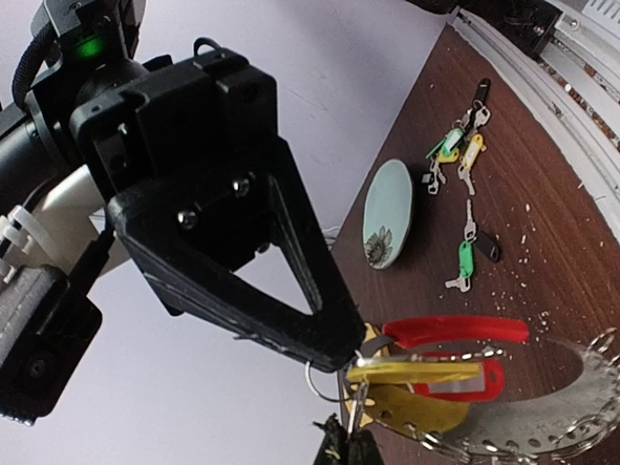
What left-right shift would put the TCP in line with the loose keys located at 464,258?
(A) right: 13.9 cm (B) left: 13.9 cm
(A)
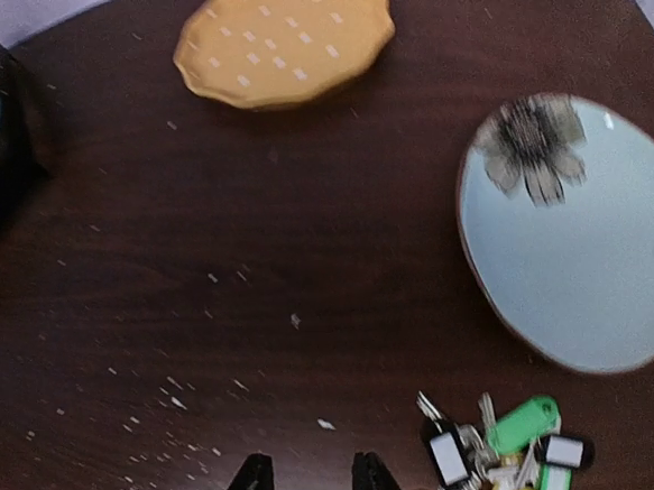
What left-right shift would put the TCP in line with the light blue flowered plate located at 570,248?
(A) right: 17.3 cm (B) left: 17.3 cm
(A)
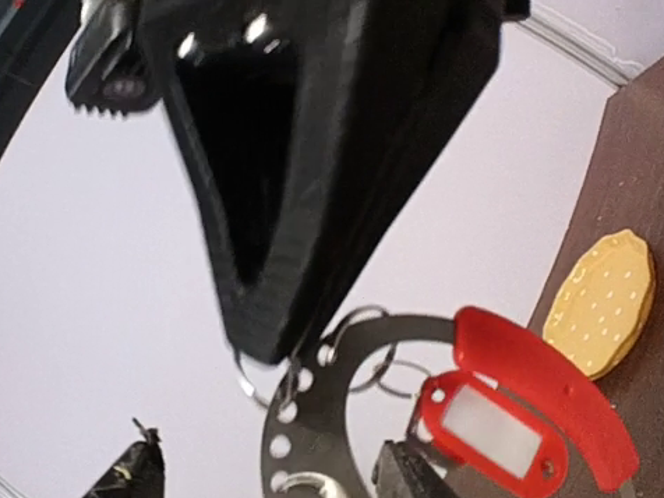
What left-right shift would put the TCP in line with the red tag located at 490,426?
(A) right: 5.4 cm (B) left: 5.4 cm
(A)
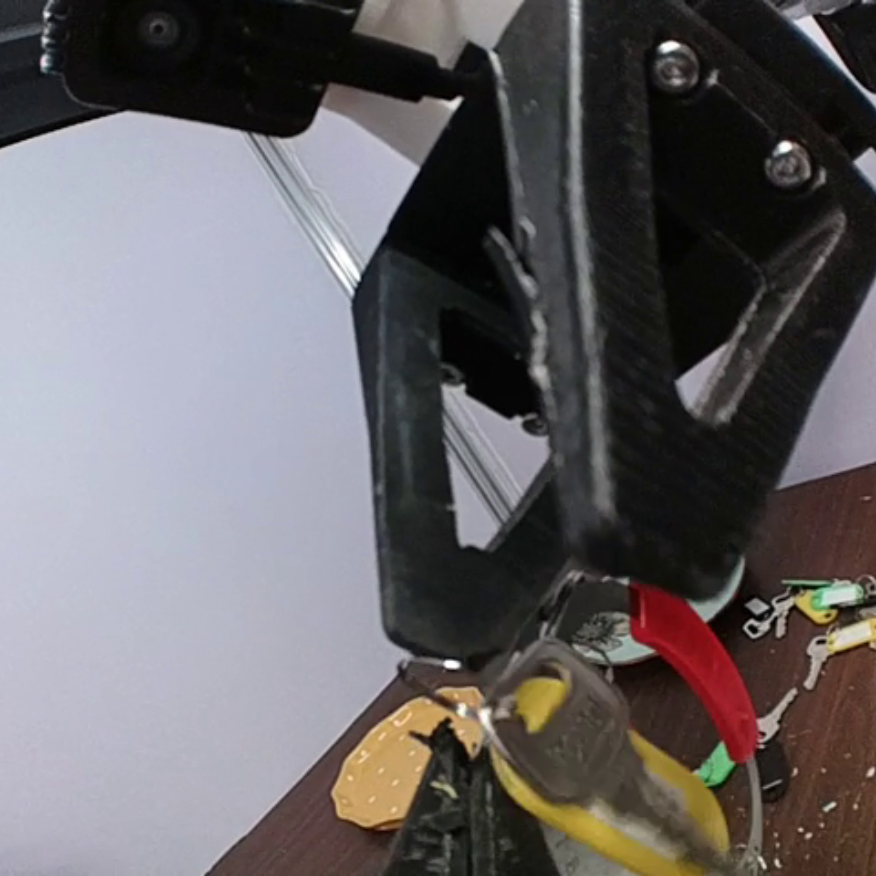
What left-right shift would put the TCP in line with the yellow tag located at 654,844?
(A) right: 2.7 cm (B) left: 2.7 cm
(A)
